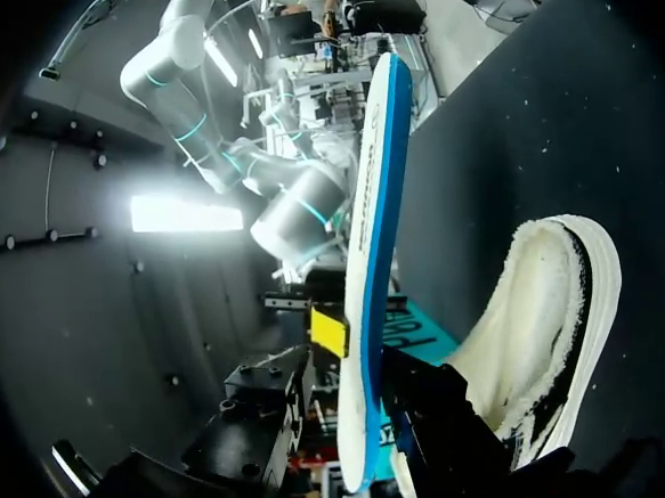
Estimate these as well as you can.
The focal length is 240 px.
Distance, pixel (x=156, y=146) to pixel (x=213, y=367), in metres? Between pixel (x=156, y=146) and pixel (x=213, y=367), the distance is 3.38 m.
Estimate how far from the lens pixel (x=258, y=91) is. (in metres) The z-distance from the camera to pixel (x=258, y=91) is 1.73 m.
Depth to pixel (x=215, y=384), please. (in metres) By my estimate, pixel (x=215, y=384) is 3.08 m from the camera.
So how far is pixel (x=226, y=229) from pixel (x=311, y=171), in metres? The straight-line distance between pixel (x=226, y=229) and pixel (x=311, y=171) is 2.90 m.
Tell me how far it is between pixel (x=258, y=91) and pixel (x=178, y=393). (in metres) From pixel (x=258, y=91) to pixel (x=178, y=393) it is 3.60 m.
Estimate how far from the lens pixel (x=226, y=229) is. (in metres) The camera depth at pixel (x=226, y=229) is 2.94 m.
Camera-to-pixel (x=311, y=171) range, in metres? The camera sees pixel (x=311, y=171) at a depth of 0.38 m.
